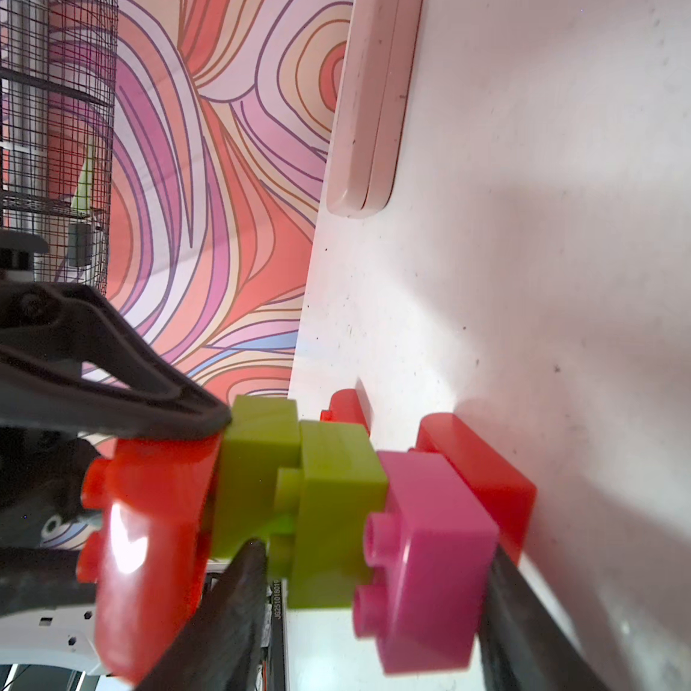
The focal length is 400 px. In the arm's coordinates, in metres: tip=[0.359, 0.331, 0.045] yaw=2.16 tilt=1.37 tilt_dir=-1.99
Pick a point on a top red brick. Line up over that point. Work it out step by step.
Top red brick: pixel (155, 551)
Spot straight below the gripper: (378, 559)
Offset right in the image ~ 0.006 m (measured parallel to the ground, though from here the point appears left of the landing spot)
Offset up in the image ~ 0.001 m
Image right, in the arm's axes = (cos(yaw), sin(yaw)) = (cos(2.16), sin(2.16)) = (-0.556, 0.831)
Image up, in the arm's axes = (-sin(yaw), cos(yaw)) = (-0.831, -0.556)
Move = offset right * image right + offset up * image up = 0.006 * (-0.556, 0.831) + 0.001 * (-0.831, -0.556) = (-0.004, 0.004) m
Target = tip + move = (0.359, 0.331) + (-0.004, 0.004) = (0.355, 0.335) m
Length of the move = sqrt((-0.004)**2 + 0.004**2) = 0.006 m
Already lined up (within 0.02 m)? 0.006 < 0.02, so yes
